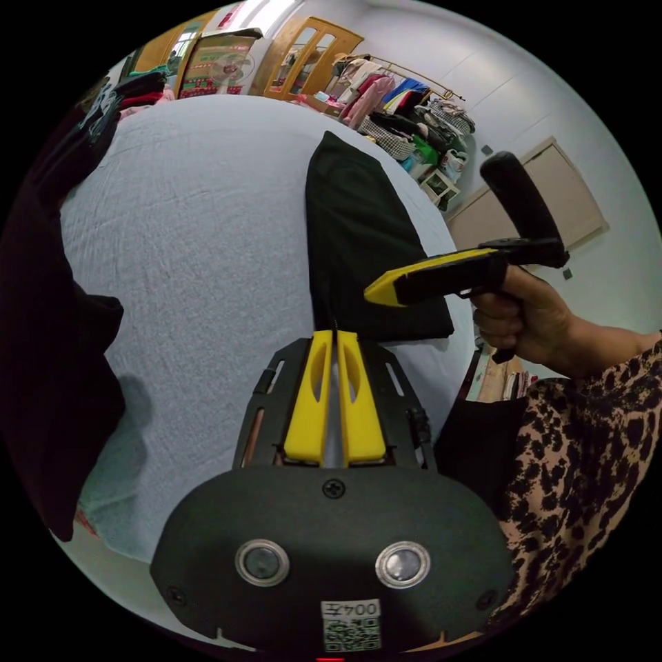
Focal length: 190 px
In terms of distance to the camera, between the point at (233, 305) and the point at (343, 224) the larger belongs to the point at (343, 224).
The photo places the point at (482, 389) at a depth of 1.197 metres.
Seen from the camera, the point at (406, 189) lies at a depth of 0.507 metres.
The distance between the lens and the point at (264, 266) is 0.209 metres.
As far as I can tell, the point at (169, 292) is 0.152 metres from the camera.
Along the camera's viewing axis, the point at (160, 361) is 0.134 metres out.
